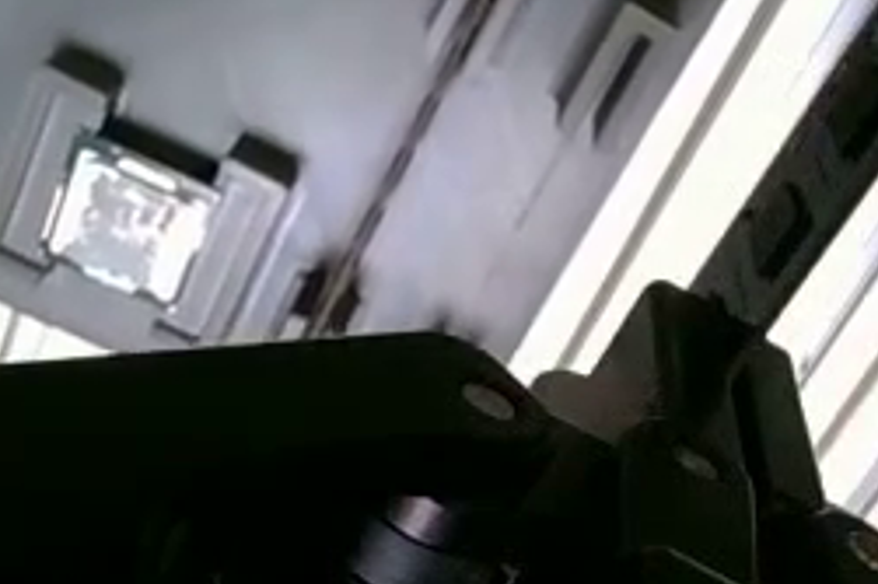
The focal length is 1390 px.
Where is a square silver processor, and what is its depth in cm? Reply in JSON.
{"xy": [131, 222], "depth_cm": 34.7}
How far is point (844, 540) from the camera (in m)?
0.121
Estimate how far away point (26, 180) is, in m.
0.343
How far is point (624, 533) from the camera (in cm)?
10.4
